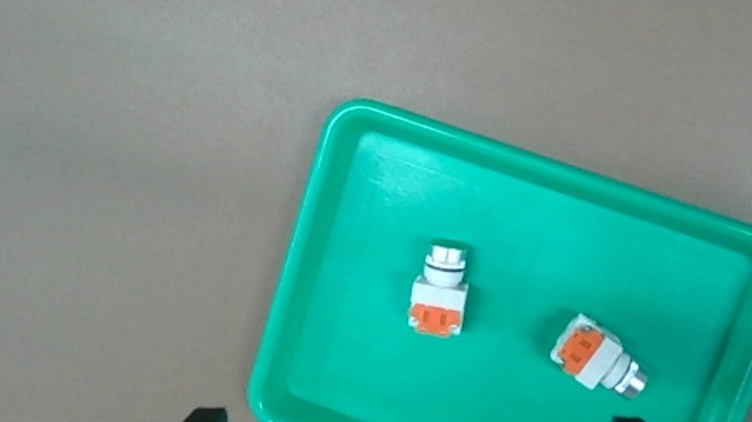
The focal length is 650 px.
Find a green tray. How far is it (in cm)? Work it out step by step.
Position in the image: (472, 417)
Endpoints: (288, 259), (745, 410)
Size in the image = sqrt((745 - 288)**2 + (410 - 259)**2) = 481 px
Real size ~ 33.3 cm
Depth = focal length * real size / size in the image = 650 * 33.3 / 481 = 45.0 cm
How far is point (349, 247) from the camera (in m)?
0.48
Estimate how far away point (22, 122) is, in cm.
48.8
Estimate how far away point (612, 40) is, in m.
0.44
